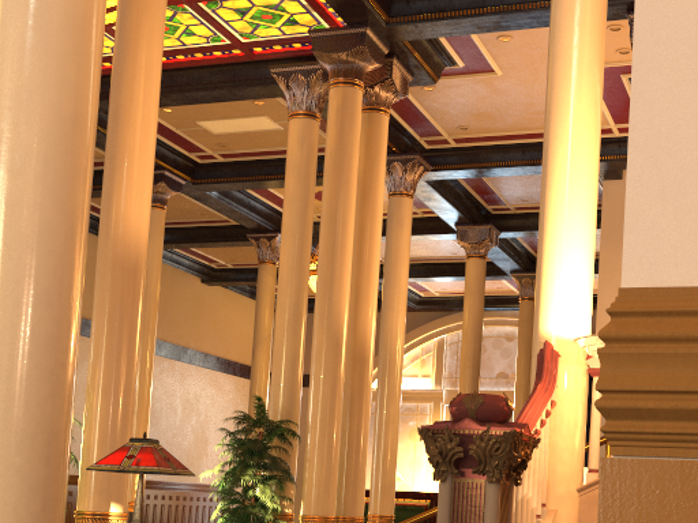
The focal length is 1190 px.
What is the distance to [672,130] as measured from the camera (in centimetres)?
144

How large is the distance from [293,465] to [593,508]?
20.8 feet

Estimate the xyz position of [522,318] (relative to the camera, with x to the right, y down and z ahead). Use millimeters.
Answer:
(3552, 1160, 24055)

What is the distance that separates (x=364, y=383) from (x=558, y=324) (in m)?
5.74

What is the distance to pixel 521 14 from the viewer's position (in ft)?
39.2

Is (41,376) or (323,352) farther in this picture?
(323,352)

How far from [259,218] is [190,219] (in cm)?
203

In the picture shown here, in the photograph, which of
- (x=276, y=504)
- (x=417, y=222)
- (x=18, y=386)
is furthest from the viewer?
(x=417, y=222)

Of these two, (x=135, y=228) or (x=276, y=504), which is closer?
(x=135, y=228)

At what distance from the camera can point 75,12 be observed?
3.64m

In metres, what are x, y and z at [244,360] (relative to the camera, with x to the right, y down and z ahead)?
(-2.53, 2.45, 29.23)

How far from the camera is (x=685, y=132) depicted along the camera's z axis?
4.72 ft

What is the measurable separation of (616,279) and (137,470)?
13.4 meters

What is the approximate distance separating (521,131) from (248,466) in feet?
22.1

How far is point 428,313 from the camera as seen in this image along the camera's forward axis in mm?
29854

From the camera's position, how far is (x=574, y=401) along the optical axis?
7.04 metres

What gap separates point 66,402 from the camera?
3484mm

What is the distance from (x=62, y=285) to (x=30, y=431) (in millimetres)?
438

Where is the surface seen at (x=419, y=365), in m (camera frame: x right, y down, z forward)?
(1.81, 2.62, 29.55)

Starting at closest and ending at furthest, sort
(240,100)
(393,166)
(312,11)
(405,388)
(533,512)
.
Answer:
(533,512)
(312,11)
(240,100)
(393,166)
(405,388)

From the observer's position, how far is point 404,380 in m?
29.6

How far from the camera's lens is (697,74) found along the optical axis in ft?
4.75

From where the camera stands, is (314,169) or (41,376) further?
(314,169)
